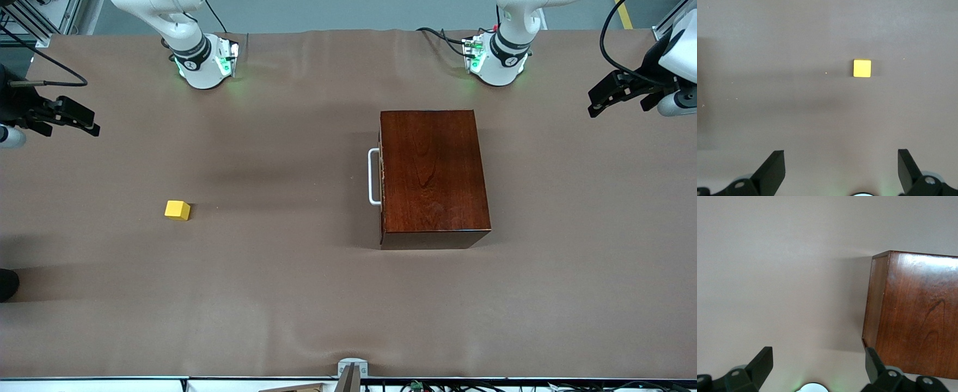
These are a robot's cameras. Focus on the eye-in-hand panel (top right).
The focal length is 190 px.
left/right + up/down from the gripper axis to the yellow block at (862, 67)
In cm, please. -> Right by 3.8 centimeters and up by 5.7 centimeters.
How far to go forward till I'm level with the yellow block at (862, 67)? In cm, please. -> ~40.9 centimeters.
